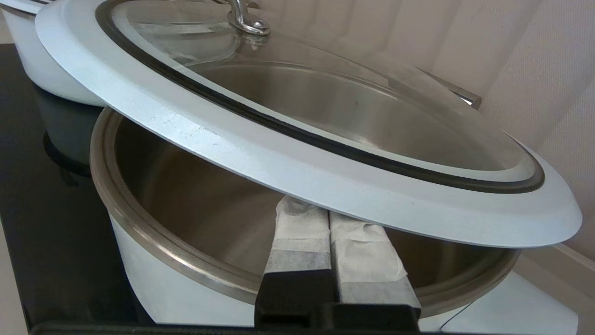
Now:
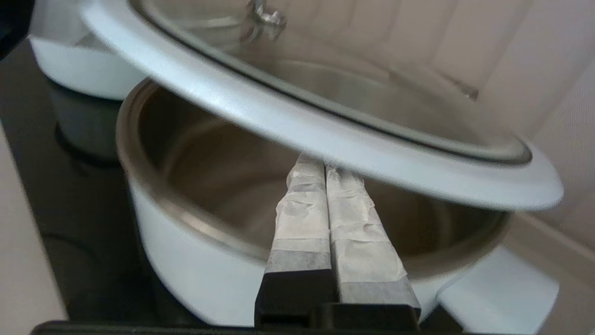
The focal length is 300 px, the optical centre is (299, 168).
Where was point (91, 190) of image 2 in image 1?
[76, 203]
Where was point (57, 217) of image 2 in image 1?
[38, 234]
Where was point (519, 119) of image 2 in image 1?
[524, 128]
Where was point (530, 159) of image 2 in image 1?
[542, 179]
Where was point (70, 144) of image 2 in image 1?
[57, 154]
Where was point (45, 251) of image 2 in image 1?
[22, 272]
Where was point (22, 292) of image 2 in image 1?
out of view
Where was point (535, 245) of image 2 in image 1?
[541, 260]
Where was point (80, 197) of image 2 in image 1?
[63, 211]
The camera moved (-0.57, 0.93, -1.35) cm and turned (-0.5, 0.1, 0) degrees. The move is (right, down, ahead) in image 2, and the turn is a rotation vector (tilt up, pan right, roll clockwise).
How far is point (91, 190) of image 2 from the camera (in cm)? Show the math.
In image 1: (76, 203)
Lens distortion: small
Corrected for the turn = (76, 203) rotated by (0.5, -0.1, 0) degrees = (75, 200)
Parallax in x = 75 - 91 = -16 px
Pixels from centre = 75 - 299 = -224 px
Depth = (focal length * move right - pixels from centre * move ahead) / parallax = (300 * (-0.57) - (-224) * (-1.35)) / (-16) = (-171 - 302.4) / (-16) = -473.4 / (-16) = 29.6 cm
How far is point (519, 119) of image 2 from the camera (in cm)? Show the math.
In image 1: (524, 128)
Lens distortion: small
Corrected for the turn = (524, 128) rotated by (0.5, -0.1, 0) degrees = (523, 125)
Parallax in y = 125 - 119 = 6 px, too small to triangulate
Estimated depth: about 34.1 cm
